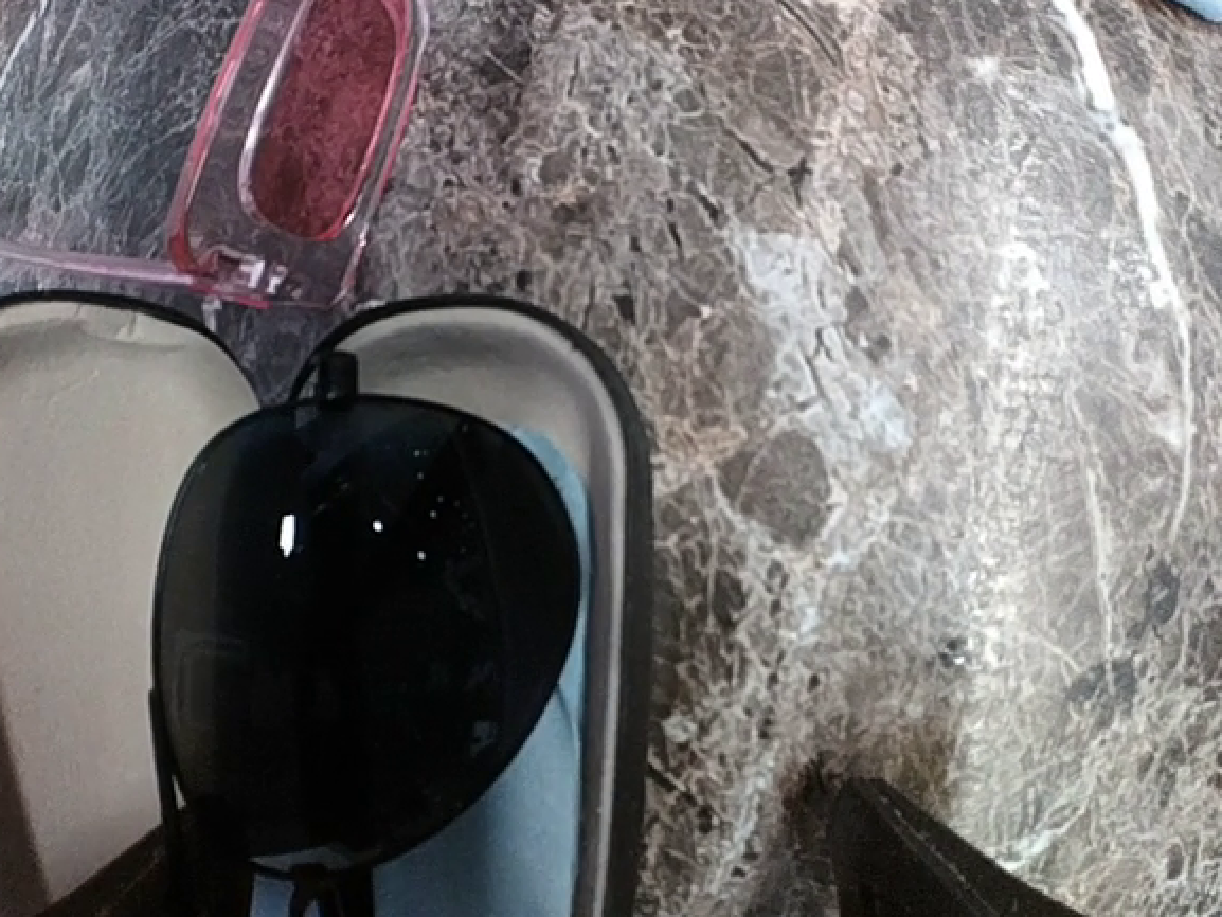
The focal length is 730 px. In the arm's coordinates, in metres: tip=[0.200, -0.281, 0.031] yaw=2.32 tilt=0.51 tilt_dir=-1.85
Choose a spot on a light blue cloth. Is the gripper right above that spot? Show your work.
Light blue cloth: at (486, 892)
Spot straight below the gripper: (543, 837)
Offset right in the image ~ -0.006 m
Offset up in the image ~ -0.005 m
Image right, in the arm's axes = (cos(yaw), sin(yaw)) = (cos(2.32), sin(2.32)) = (-0.681, 0.732)
Image up, in the arm's axes = (-sin(yaw), cos(yaw)) = (-0.732, -0.681)
Move = offset right * image right + offset up * image up = -0.006 * (-0.681, 0.732) + (-0.005) * (-0.732, -0.681) = (0.008, -0.001) m
Goal = tip + move = (0.200, -0.281) + (0.008, -0.001) = (0.208, -0.282) m
Distance to move = sqrt(0.008**2 + (-0.001)**2) = 0.008 m
Lined up (within 0.02 m)? 0.008 < 0.02, so yes
